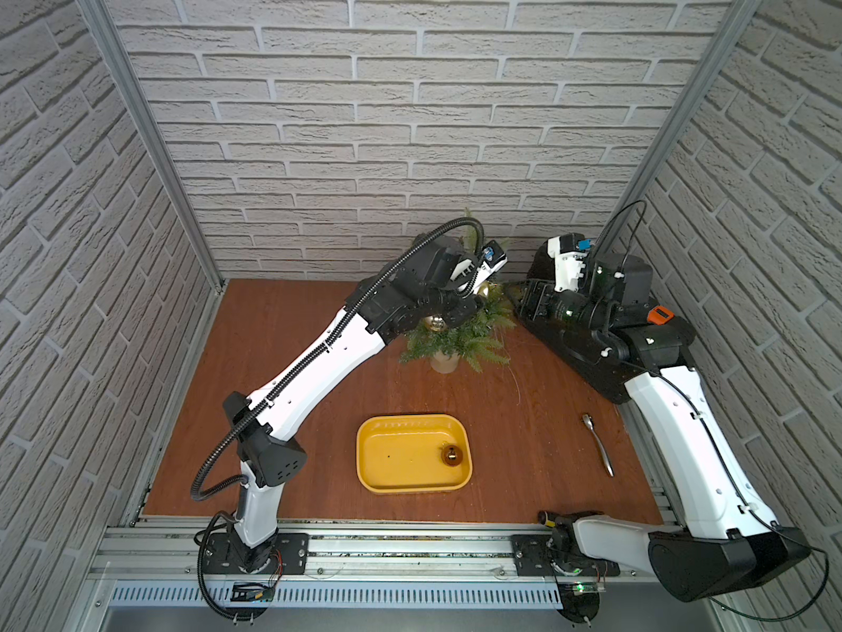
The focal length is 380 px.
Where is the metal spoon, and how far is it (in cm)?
(588, 419), 92.1 cm
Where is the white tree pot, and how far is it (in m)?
(441, 364), 1.003 m
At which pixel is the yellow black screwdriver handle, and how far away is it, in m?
(549, 519), 0.780 m
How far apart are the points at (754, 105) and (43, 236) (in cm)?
124.7
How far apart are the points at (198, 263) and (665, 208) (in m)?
1.26
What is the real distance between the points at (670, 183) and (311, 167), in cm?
86.1
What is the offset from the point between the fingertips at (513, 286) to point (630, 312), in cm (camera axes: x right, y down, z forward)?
8.8, 5.2, -19.8
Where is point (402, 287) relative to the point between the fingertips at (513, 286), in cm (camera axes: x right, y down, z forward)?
-21.4, 1.7, -17.6
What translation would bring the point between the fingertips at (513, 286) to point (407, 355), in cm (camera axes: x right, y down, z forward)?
-18.1, 14.8, 22.9
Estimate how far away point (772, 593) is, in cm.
66.6
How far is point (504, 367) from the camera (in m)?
1.04
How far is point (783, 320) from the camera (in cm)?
63.8
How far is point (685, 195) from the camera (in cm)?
85.2
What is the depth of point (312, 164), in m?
0.97
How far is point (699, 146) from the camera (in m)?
0.82
